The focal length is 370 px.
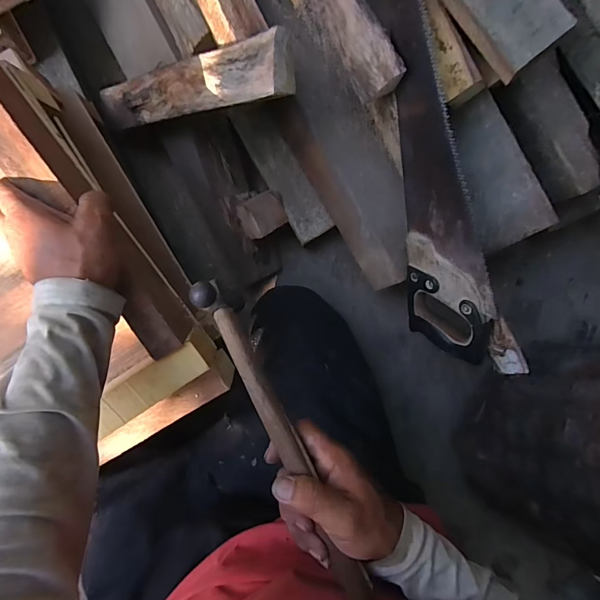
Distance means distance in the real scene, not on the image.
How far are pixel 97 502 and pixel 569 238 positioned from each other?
82.8cm

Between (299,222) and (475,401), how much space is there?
0.410m

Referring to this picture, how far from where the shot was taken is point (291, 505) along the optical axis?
11.28 inches

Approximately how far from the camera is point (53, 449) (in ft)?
0.844

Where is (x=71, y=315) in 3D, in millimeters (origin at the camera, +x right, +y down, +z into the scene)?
(-177, 12, 287)

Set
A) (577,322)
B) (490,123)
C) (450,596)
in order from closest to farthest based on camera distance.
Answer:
1. (450,596)
2. (490,123)
3. (577,322)

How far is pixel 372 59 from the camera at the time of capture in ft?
1.358

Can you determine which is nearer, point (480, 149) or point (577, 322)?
point (480, 149)

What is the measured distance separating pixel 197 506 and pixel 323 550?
0.814ft

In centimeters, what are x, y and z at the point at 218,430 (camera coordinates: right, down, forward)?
(-11.1, 17.6, 50.1)

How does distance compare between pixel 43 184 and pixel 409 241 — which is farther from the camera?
pixel 409 241

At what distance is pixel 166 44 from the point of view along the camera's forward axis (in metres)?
0.520

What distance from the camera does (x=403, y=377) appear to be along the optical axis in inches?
26.18

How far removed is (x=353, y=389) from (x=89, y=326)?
313 mm

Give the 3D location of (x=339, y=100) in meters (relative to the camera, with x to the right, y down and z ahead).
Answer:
(0.056, -0.282, 0.525)

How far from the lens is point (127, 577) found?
0.424 metres

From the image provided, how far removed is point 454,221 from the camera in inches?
16.88

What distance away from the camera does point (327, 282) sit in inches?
26.17

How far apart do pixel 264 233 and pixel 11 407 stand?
0.392 metres

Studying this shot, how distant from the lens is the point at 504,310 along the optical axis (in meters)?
0.649

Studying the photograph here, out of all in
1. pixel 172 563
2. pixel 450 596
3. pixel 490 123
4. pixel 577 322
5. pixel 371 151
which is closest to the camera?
pixel 450 596

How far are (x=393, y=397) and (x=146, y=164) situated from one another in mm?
602

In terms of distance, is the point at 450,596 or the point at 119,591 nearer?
the point at 450,596
